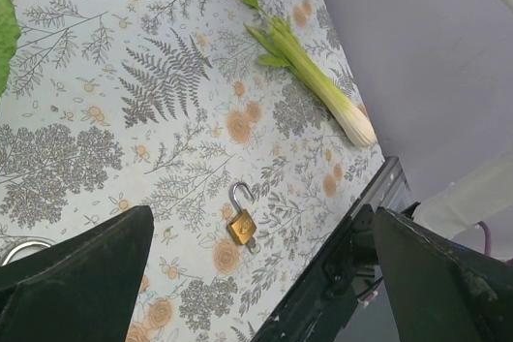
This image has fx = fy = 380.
For alignment with the small open padlock at <242, 225>, the direction of travel is left.
Along the gripper's pointing direction, the small open padlock at <242, 225> lies ahead of the fingertips by 6.7 inches.
